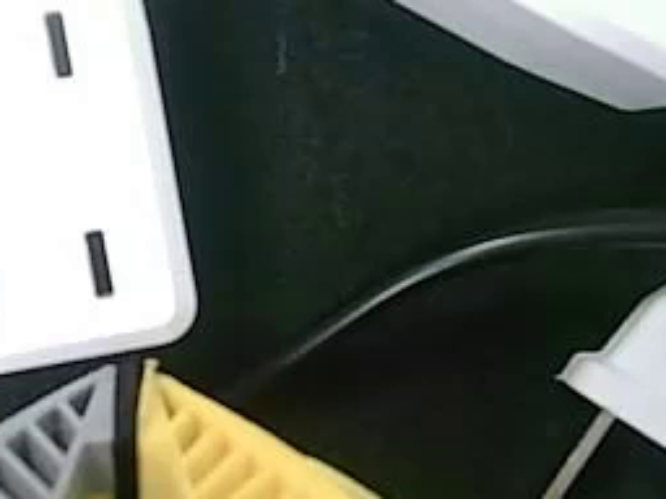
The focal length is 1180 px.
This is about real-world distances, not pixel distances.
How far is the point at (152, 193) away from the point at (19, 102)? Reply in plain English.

The segment joining the point at (152, 193) and the point at (19, 102) has a length of 1.5cm.

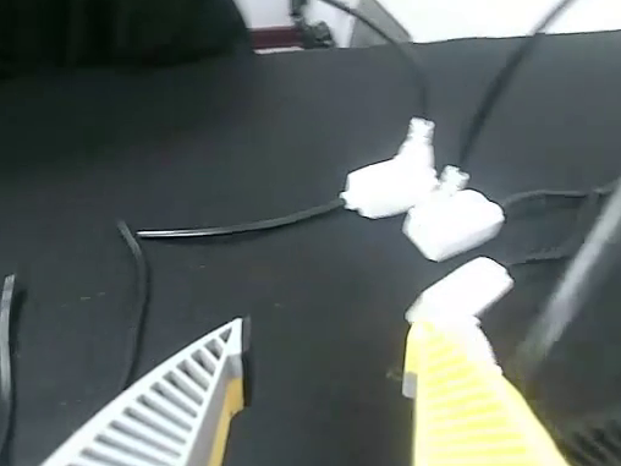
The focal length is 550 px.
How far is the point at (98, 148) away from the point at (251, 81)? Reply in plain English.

The segment joining the point at (98, 148) and the point at (251, 81) has a length of 13.5cm.

